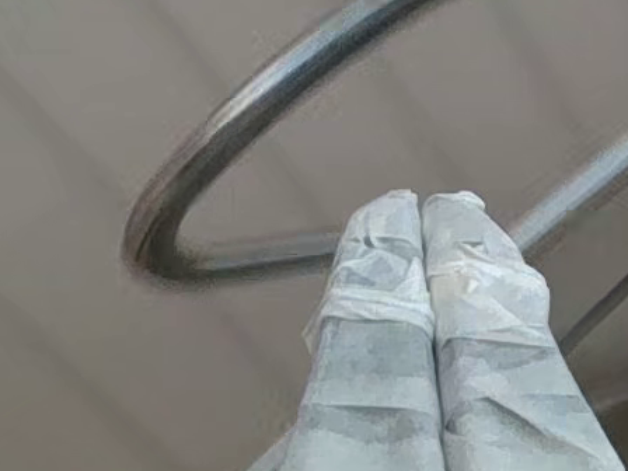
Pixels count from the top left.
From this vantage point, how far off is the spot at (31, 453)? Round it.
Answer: 18 inches
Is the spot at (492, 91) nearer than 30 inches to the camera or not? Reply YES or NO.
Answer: YES
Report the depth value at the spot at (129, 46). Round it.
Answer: 17 inches
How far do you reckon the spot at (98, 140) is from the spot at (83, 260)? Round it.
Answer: 2 inches
